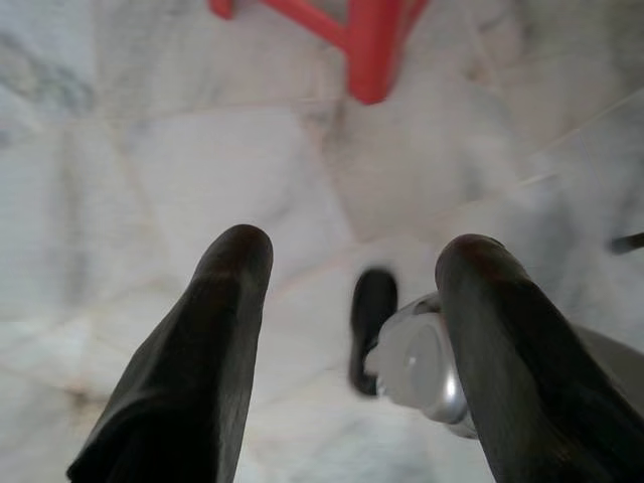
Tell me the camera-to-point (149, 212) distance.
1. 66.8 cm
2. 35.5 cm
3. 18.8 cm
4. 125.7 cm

1

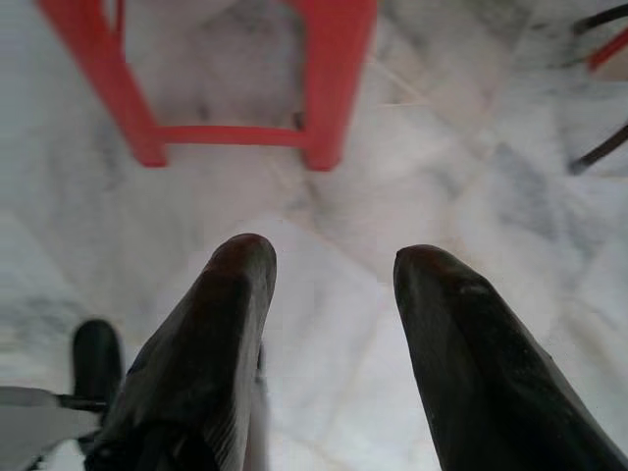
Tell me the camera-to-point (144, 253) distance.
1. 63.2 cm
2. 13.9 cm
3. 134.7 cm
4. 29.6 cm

1

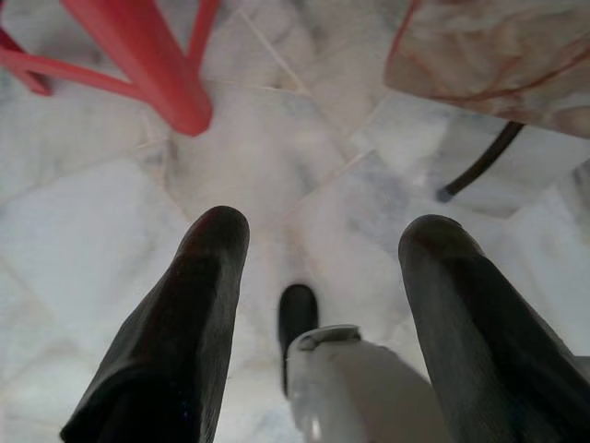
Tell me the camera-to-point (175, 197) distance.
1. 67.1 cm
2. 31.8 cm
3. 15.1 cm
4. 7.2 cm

1

